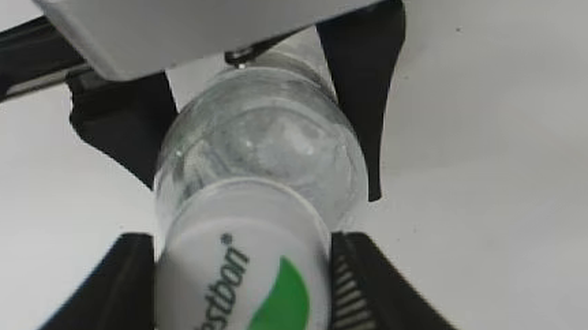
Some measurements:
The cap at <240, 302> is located 5 millimeters from the end effector's fingertips.
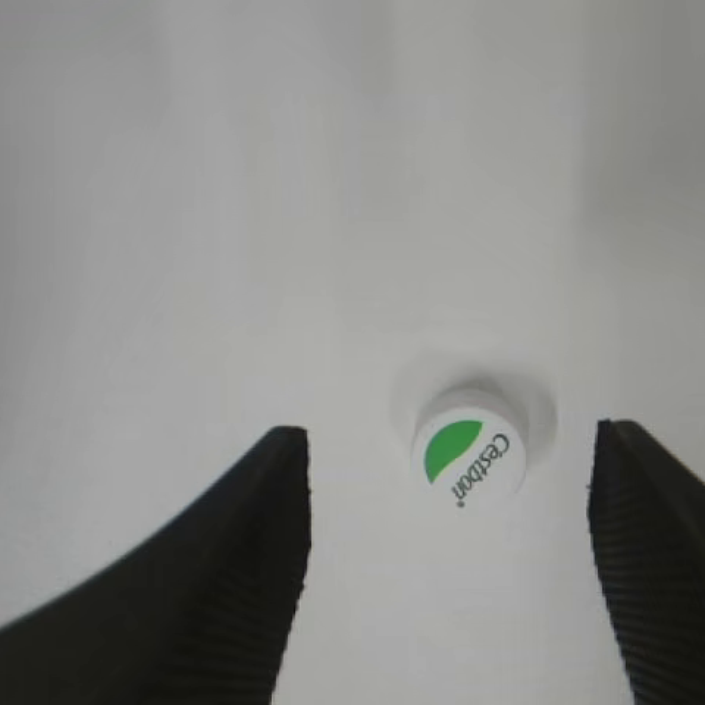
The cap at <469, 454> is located 82 millimeters from the end effector's fingertips.
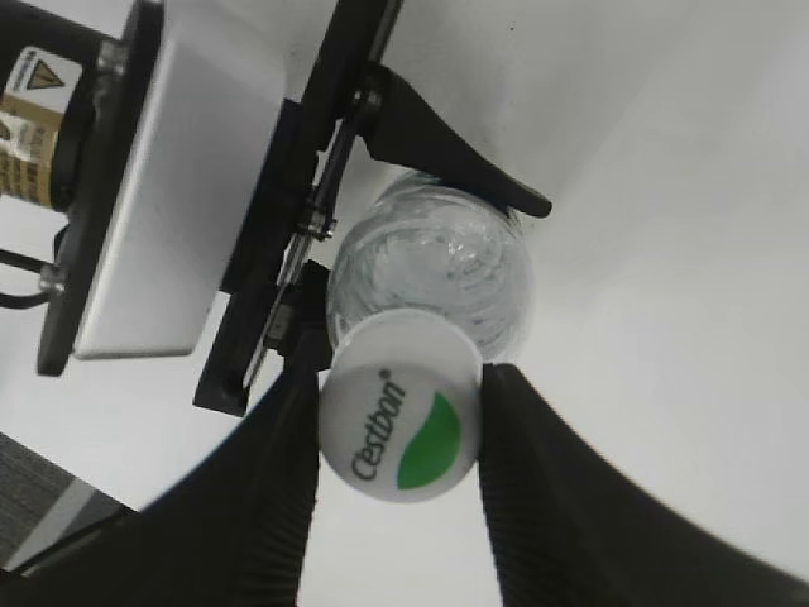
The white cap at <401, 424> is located 6 millimeters from the end effector's fingertips.
